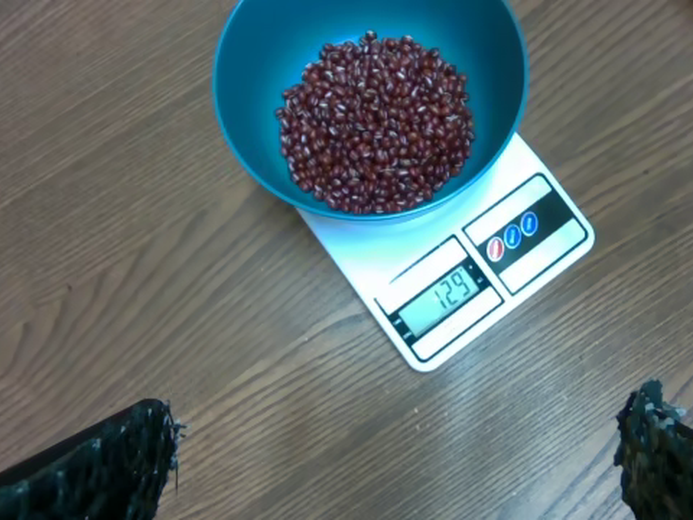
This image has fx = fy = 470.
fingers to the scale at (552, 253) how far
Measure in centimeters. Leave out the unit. 24.1
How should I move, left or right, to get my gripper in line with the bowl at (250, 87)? left
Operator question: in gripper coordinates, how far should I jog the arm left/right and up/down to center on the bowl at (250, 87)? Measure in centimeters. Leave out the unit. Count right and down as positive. -8.9, -4.3
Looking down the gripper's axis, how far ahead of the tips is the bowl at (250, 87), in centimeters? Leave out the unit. 22.2
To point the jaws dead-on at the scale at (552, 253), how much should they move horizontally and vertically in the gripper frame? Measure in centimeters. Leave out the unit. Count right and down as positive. 10.0, 6.0
